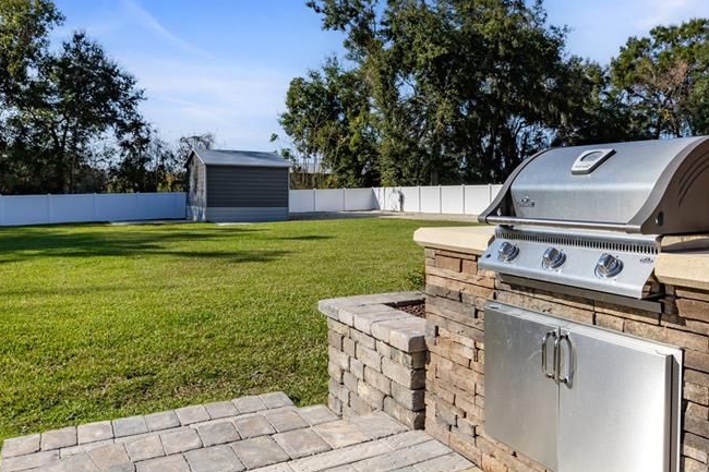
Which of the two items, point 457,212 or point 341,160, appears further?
point 341,160

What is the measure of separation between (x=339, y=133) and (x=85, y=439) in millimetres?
29543

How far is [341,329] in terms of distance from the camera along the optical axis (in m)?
3.80

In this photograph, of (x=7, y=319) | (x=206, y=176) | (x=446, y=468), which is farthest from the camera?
(x=206, y=176)

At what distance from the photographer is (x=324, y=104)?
3232 centimetres

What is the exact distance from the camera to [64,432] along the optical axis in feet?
11.2

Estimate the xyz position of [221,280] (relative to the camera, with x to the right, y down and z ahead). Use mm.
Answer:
(-1821, 603, 8474)

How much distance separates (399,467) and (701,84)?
1158 inches

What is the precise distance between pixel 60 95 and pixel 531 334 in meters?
28.3

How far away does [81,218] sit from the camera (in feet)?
73.5

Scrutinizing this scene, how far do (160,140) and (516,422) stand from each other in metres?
28.9

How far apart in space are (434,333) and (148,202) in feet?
75.1

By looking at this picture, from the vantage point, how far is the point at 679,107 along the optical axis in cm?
2713

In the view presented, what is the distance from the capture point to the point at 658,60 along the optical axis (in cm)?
2839

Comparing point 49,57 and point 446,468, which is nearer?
point 446,468

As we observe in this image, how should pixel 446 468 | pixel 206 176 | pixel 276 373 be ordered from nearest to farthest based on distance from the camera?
pixel 446 468, pixel 276 373, pixel 206 176

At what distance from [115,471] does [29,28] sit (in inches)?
1089

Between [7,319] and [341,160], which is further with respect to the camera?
[341,160]

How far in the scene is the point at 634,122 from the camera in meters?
28.2

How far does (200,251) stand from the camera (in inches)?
469

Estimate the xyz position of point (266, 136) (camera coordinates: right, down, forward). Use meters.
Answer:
(-5.05, -5.79, 34.73)

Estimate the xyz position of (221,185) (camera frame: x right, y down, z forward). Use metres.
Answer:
(-4.67, -1.81, 21.47)

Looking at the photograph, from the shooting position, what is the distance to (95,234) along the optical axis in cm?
1604
